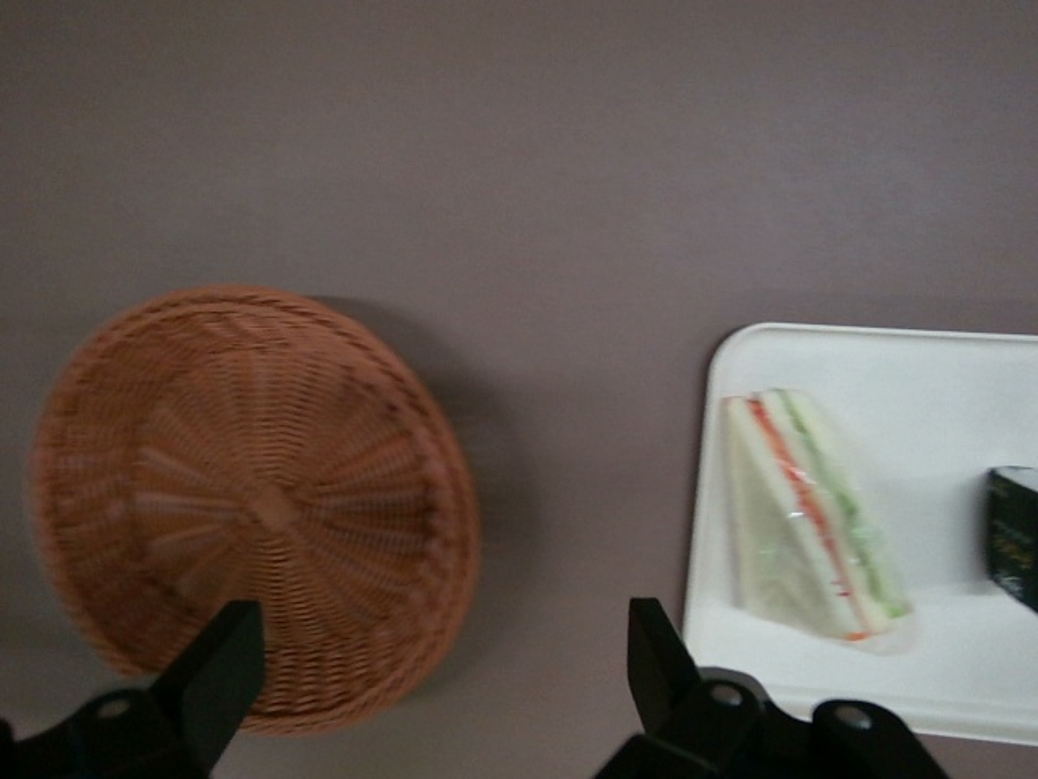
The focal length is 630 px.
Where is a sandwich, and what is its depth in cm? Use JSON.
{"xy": [808, 516], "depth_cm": 40.1}
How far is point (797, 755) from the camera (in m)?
0.099
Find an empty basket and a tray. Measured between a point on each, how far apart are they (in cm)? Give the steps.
Empty basket: pixel (250, 497), depth: about 43.2 cm
Tray: pixel (738, 617), depth: about 41.9 cm
Offset across the image: about 34.1 cm
Depth offset = 43.2 - 41.9 = 1.3 cm
Total distance = sqrt(offset across the image^2 + depth offset^2) = sqrt(34.1^2 + 1.3^2) = 34.1 cm
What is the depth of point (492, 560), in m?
0.434
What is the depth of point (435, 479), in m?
0.390
